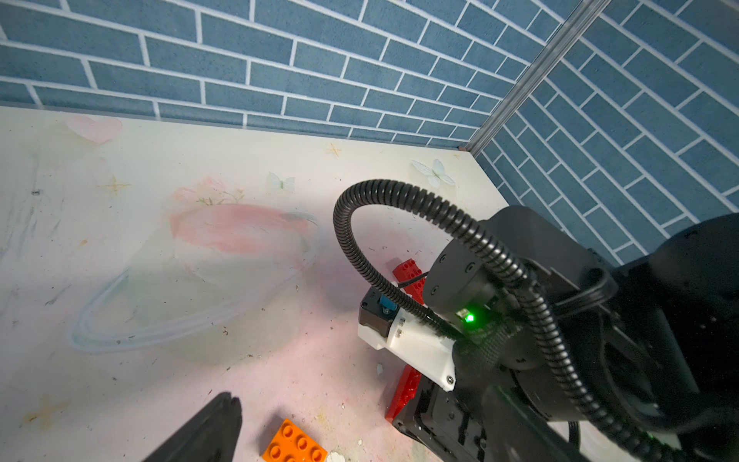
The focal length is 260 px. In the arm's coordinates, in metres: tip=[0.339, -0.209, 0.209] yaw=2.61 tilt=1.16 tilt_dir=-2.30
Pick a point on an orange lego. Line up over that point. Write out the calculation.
Orange lego: at (293, 446)
Spot straight below the gripper: (278, 430)
Error right in the picture ≈ 0.016 m
Error up in the picture ≈ -0.011 m
Picture right, in the arm's axes = (cos(yaw), sin(yaw)) = (cos(2.61), sin(2.61)) = (-0.862, 0.507)
Picture up, in the arm's axes = (-sin(yaw), cos(yaw)) = (-0.507, -0.862)
Move = error right × picture right + error up × picture up = 0.016 × (-0.862, 0.507) + (-0.011) × (-0.507, -0.862) = (-0.008, 0.018) m
Goal = tip + move = (0.339, -0.209) + (-0.008, 0.018) = (0.331, -0.191) m
Distance to move = √((-0.008)² + 0.018²) = 0.01970 m
Lined up already (within 0.02 m)? 0.01970 < 0.02, so yes
